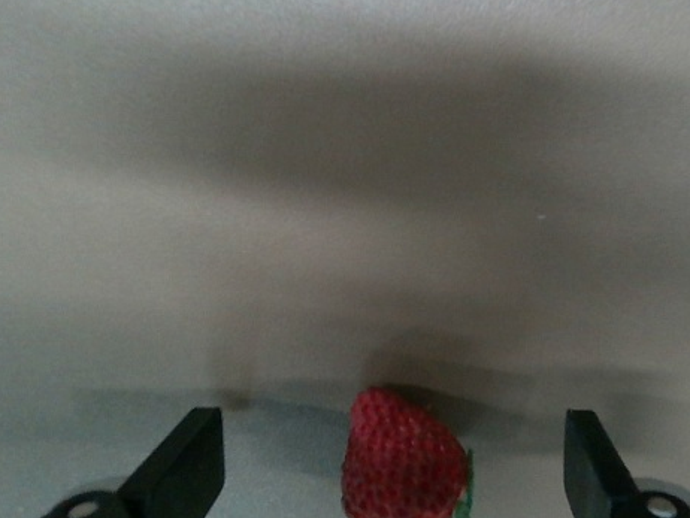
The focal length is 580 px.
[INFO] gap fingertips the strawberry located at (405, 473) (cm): 3.2
